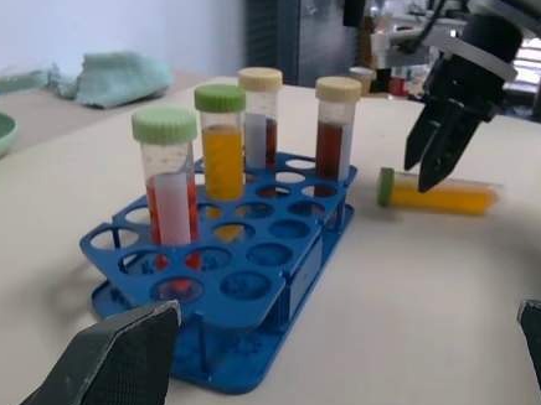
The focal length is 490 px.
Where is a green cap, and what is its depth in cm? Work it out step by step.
Position in the image: (215, 97)
Edges: (195, 99), (245, 99)
Size in the image = 245 - 195 = 50 px
Real size ≈ 3.2 cm
Depth = focal length · real size / size in the image = 490 · 3.2 / 50 = 31.4 cm
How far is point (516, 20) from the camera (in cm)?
36.6
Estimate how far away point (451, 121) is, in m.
0.39
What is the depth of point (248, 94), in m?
0.38
